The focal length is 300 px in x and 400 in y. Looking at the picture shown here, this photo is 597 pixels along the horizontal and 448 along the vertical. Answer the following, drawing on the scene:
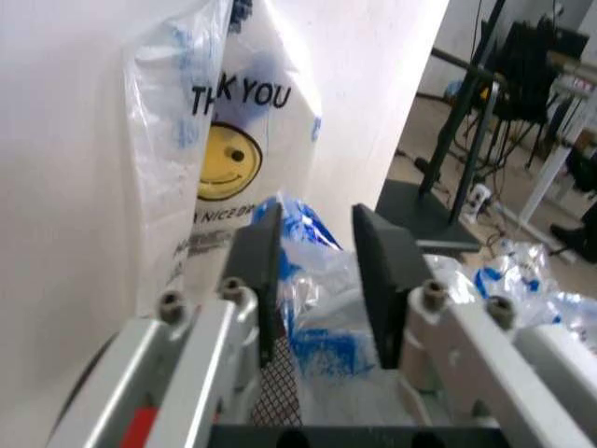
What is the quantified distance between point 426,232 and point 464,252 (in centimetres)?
20.2

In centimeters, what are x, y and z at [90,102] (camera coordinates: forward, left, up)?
(30.7, 21.1, 9.4)

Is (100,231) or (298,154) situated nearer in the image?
(100,231)

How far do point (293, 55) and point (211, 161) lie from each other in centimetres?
15.7

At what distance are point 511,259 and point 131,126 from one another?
4.037ft

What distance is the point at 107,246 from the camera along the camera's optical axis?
0.383 m

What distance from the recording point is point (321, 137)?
562mm

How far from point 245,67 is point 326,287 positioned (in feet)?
0.979

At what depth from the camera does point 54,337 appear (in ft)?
1.271

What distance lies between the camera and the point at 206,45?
0.328m

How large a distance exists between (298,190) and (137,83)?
0.904 ft

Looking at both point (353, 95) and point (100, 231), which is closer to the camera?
point (100, 231)

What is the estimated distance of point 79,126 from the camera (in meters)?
0.310

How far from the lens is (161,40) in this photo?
1.006 ft

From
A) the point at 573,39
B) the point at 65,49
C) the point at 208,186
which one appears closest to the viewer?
the point at 65,49

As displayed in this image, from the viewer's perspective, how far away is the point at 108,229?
0.374 m

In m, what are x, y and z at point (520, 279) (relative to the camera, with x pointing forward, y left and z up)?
(1.011, -0.742, -0.136)

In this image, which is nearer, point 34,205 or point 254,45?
point 34,205

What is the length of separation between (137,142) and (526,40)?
171.07 inches

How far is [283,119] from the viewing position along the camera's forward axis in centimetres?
43.2

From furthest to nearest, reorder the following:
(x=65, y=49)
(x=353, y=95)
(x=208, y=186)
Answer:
1. (x=353, y=95)
2. (x=208, y=186)
3. (x=65, y=49)

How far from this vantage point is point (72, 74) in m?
0.288

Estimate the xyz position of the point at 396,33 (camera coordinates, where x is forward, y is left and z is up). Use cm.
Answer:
(58.1, -19.0, 27.6)
